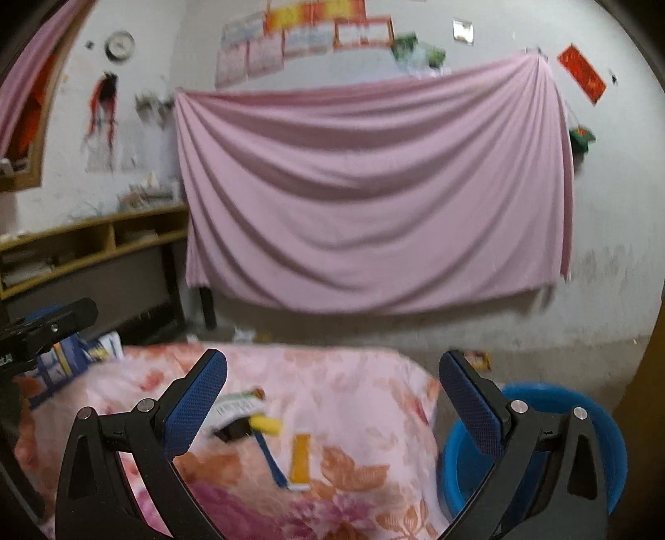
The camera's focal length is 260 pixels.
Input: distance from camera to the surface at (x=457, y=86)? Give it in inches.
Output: 28.1 inches
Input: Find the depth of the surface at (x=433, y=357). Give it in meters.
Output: 1.068 meters
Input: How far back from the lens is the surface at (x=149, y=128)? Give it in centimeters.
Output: 100.2 centimeters
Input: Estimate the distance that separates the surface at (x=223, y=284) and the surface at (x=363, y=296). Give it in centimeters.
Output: 64.1 centimeters
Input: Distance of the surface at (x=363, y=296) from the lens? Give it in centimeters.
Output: 100.8 centimeters
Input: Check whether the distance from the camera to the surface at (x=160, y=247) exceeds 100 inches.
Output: no
